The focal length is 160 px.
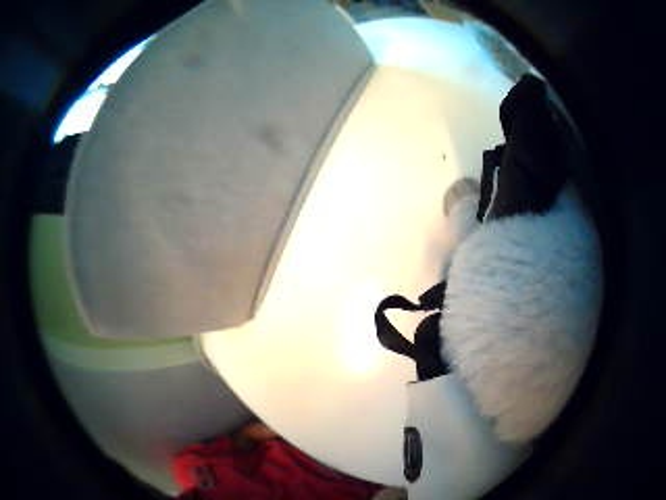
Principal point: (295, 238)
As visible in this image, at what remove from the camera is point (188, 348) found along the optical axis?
0.323 metres

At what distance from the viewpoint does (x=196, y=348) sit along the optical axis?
1.071 feet
